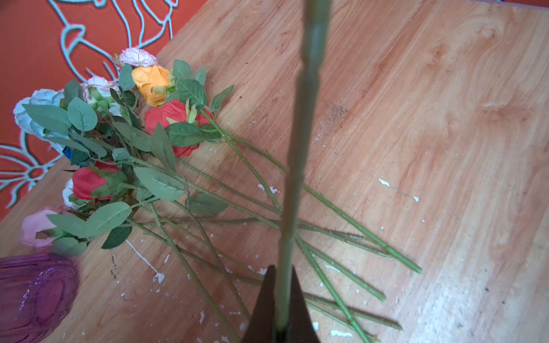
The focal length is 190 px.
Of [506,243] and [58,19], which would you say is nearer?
[506,243]

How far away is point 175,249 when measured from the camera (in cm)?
24.0

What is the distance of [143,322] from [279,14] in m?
0.507

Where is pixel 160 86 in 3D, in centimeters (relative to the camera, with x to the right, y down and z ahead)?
(-20.5, -12.7, 33.3)

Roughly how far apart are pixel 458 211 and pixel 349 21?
11.99 inches

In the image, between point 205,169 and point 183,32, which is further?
point 183,32

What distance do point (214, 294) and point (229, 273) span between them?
0.089ft

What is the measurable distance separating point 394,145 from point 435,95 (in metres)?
0.082

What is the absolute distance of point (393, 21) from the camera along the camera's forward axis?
0.299m

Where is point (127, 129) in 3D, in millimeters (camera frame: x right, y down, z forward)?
(-195, -43, 248)

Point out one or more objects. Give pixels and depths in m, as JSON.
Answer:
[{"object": "stem", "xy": [282, 276], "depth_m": 0.084}]

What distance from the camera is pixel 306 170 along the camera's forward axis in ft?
0.816

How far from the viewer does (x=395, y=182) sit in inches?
8.52

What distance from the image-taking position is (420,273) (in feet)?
0.580

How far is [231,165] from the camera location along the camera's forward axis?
0.281 metres

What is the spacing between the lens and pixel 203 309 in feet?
0.723

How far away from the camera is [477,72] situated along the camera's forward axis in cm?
23.7

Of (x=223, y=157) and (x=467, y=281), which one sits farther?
(x=223, y=157)
